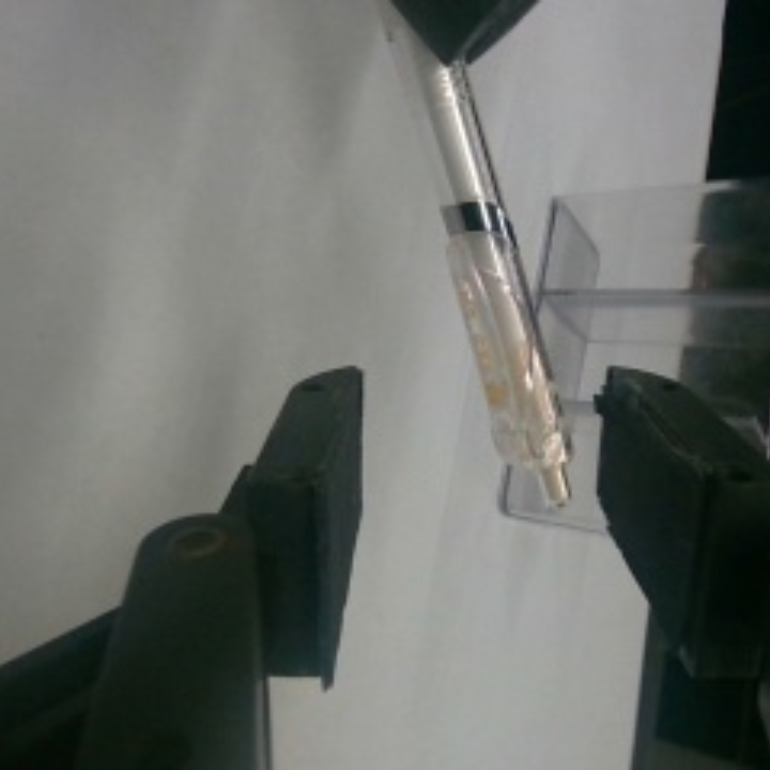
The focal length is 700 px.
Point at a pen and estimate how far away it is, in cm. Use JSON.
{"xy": [530, 441], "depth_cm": 13.3}
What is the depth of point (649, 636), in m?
0.43
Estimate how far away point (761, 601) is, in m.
0.07
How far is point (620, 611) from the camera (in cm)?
37.8
